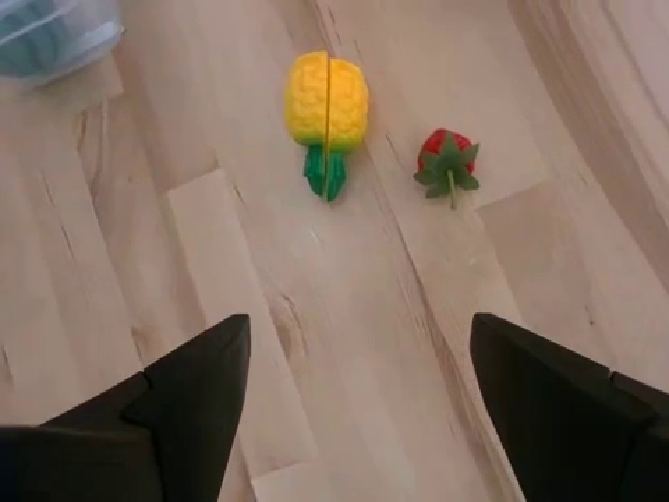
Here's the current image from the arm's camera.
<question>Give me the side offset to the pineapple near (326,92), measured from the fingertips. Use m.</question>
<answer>Left 0.010 meters</answer>
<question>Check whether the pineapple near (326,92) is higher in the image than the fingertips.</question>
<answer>Yes</answer>
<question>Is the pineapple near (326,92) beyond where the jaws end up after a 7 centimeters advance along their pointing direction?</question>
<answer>Yes</answer>
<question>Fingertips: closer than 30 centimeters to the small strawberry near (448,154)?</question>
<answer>Yes</answer>
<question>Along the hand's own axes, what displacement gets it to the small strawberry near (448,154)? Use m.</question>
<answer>Right 0.055 meters, then up 0.021 meters, then forward 0.150 meters</answer>
